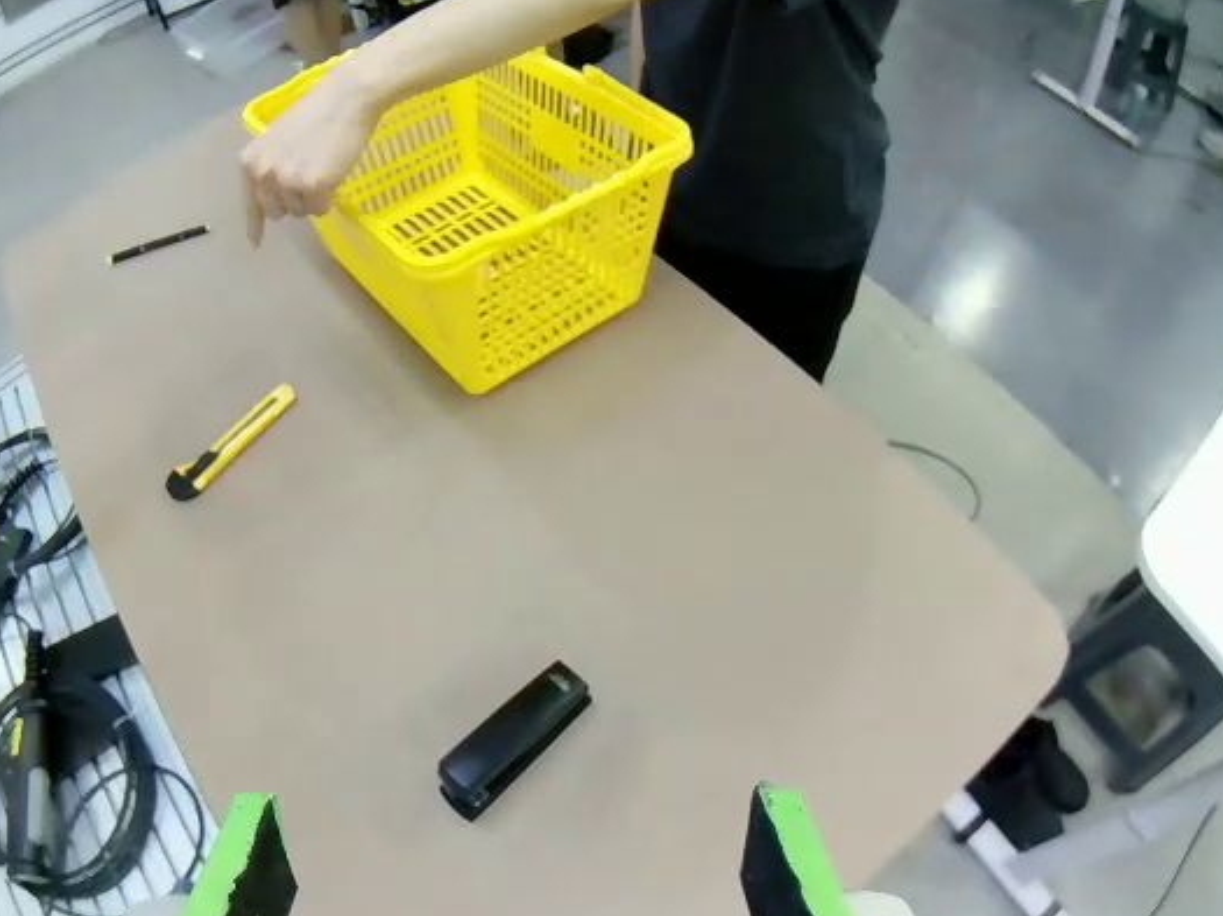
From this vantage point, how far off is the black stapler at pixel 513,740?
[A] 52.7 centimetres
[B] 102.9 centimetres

[A] 52.7 centimetres

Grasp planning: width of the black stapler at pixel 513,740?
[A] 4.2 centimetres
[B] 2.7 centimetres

[A] 4.2 centimetres

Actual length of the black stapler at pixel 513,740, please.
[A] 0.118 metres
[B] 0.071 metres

[A] 0.118 metres

